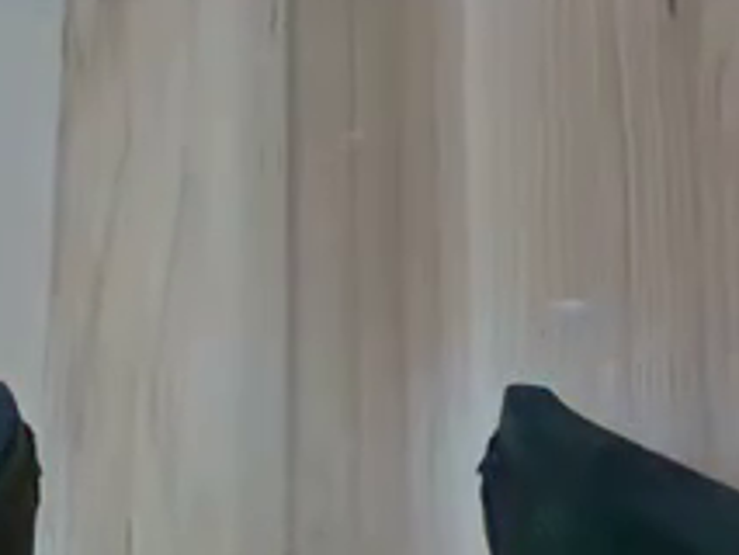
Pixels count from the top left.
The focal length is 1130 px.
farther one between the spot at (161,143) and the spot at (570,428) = The spot at (161,143)
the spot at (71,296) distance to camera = 8.8 inches
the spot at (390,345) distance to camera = 7.8 inches
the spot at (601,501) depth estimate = 3.4 inches
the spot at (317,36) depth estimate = 8.4 inches
